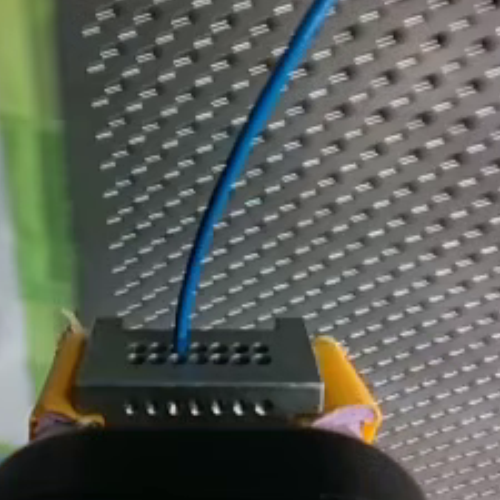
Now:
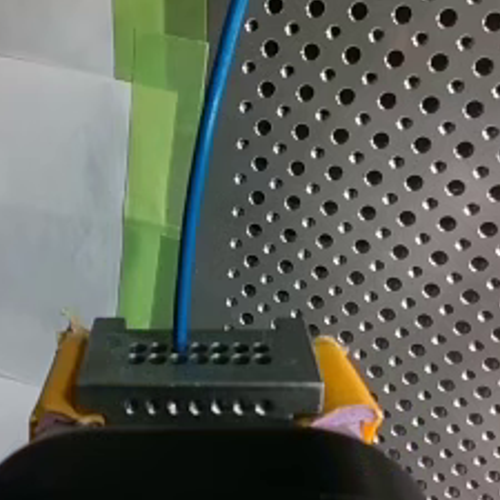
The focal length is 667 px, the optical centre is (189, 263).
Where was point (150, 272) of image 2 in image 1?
[34, 165]
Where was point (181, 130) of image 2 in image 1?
[40, 16]
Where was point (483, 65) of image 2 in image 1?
out of view
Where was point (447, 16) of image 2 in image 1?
out of view
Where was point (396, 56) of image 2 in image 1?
out of view
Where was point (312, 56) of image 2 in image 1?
out of view
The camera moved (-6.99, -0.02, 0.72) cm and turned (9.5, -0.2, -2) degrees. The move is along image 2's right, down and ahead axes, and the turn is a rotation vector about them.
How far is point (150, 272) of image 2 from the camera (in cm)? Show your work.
Same point in image 1: (34, 165)
Lens distortion: small
With the camera's turn undone = (34, 165) rotated by (-9.5, 0.2, 2) degrees = (40, 271)
Shift in x = 40 − 150 = -110 px
Pixels from centre = 40 − 189 = -149 px
Depth = (focal length × move right − pixels from centre × move ahead) ÷ shift = (667 × (-6.99) − (-149) × 0.72) ÷ (-110) = (-4662.33 − (-107.28)) ÷ (-110) = -4555.05 ÷ (-110) = 41.4 cm
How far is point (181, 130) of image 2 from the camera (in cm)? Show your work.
Same point in image 1: (40, 16)
Lens distortion: small
With the camera's turn undone = (40, 16) rotated by (-9.5, 0.2, 2) degrees = (56, 131)
Shift in x = 56 − 181 = -125 px
Pixels from centre = 56 − 189 = -133 px
Depth = (focal length × move right − pixels from centre × move ahead) ÷ shift = (667 × (-6.99) − (-133) × 0.72) ÷ (-125) = (-4662.33 − (-95.76)) ÷ (-125) = -4566.57 ÷ (-125) = 36.5 cm
